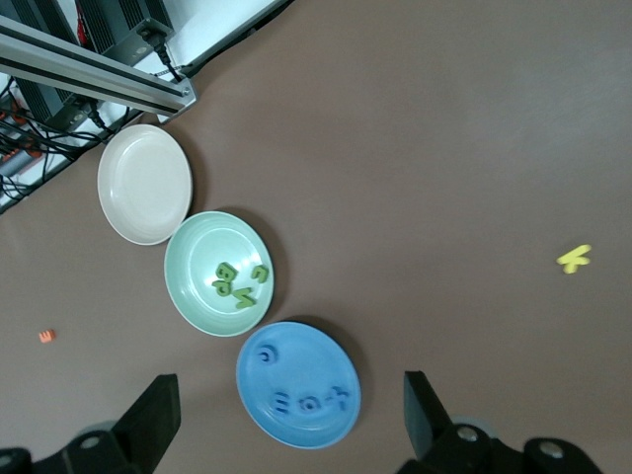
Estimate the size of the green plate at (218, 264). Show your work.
True size ~ 19.6 cm
Edges: (219, 212), (219, 336)
Size in the image = 336 - 212 = 124 px
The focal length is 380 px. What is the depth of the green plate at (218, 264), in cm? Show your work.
Depth = focal length * true size / size in the image = 380 * 19.6 / 124 = 60.1 cm
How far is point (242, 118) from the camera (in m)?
0.577
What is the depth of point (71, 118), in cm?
67.4
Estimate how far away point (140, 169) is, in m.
0.649
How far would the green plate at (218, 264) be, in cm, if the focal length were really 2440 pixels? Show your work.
Depth = focal length * true size / size in the image = 2440 * 19.6 / 124 = 385.7 cm
